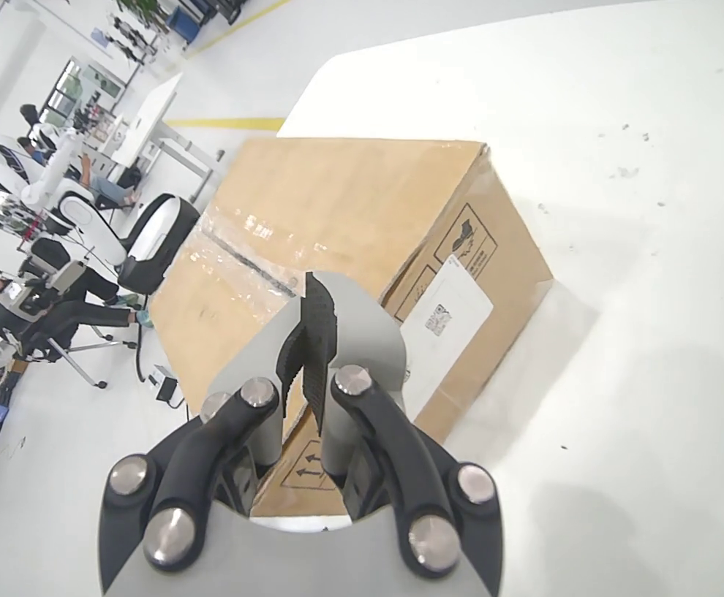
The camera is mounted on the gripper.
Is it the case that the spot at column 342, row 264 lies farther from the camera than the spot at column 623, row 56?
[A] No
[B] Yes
[A] No
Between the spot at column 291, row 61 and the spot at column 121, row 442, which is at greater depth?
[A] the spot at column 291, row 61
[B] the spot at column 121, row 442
[A] the spot at column 291, row 61
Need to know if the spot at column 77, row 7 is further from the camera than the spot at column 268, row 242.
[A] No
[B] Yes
[B] Yes
